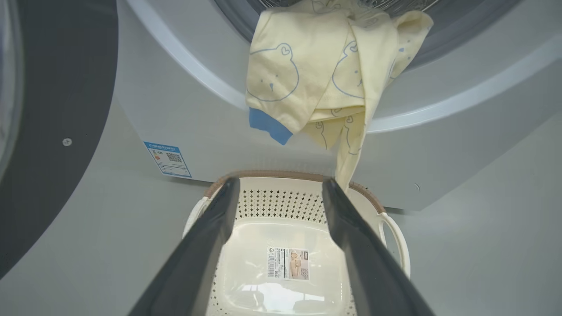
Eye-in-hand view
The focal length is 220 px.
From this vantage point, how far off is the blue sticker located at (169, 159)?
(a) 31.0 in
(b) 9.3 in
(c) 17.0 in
(c) 17.0 in
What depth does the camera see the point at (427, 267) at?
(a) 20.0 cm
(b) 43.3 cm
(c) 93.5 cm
(b) 43.3 cm
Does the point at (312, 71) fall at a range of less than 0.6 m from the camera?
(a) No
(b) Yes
(b) Yes
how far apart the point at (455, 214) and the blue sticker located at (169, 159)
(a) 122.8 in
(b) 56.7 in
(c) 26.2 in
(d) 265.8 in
(c) 26.2 in
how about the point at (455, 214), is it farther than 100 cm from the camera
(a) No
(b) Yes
(a) No
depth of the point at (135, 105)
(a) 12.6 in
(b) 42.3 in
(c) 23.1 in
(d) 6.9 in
(a) 12.6 in
